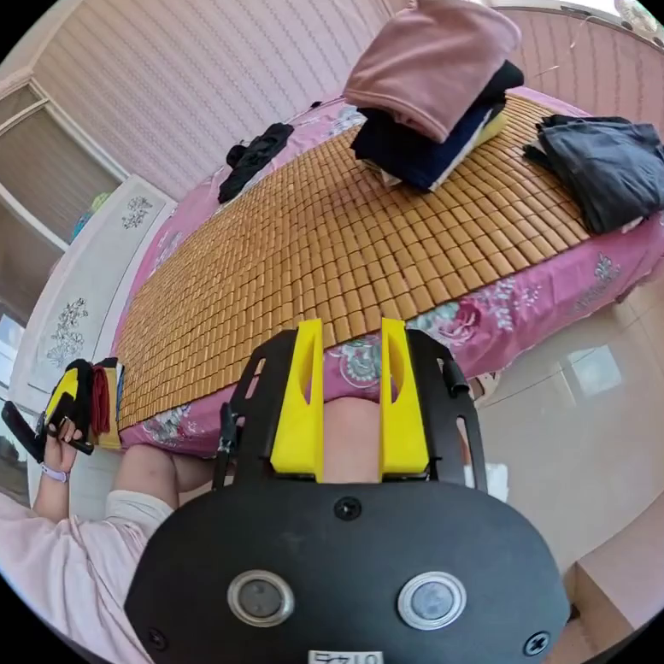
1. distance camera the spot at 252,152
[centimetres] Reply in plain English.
Depth: 96.9 cm.
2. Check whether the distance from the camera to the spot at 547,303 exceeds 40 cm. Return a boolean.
False
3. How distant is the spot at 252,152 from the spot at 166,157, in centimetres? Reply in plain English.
I'd say 117.9 cm.
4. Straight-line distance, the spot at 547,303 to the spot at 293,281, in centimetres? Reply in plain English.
Straight line: 42.0 cm.
